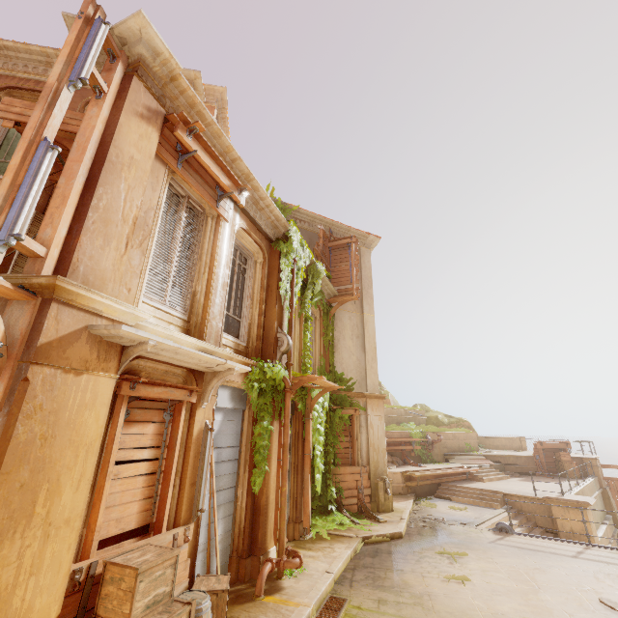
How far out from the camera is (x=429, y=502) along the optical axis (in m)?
14.6

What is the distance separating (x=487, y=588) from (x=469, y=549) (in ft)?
8.13

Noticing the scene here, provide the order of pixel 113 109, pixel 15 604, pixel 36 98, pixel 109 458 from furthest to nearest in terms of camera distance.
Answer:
pixel 36 98, pixel 113 109, pixel 109 458, pixel 15 604

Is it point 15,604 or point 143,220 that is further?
point 143,220

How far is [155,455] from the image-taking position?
5.06 meters

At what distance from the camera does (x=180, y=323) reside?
606 cm

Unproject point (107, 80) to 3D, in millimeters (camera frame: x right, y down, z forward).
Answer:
(-3069, -3482, 4711)

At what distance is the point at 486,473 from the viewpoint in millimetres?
18688

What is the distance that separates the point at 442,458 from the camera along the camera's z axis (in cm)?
2119

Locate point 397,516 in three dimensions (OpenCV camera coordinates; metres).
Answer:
(3.34, 7.82, 11.66)

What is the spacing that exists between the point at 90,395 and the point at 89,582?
2.22 metres

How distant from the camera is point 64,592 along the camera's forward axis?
3.26 m

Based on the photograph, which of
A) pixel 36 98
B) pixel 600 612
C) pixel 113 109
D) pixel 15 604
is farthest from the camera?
pixel 36 98

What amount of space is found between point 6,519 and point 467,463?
23484mm

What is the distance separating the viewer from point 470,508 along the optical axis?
14.0 metres

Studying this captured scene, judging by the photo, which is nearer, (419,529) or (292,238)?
(292,238)

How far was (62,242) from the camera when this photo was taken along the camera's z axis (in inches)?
150

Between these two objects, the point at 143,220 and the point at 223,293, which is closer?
the point at 143,220

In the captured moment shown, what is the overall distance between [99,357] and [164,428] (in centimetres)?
198

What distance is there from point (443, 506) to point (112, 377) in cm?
1575

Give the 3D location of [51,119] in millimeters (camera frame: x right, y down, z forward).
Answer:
(-3029, -2233, 3637)

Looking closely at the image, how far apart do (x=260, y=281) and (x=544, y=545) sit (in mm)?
11814

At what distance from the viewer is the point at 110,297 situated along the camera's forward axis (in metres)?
3.95
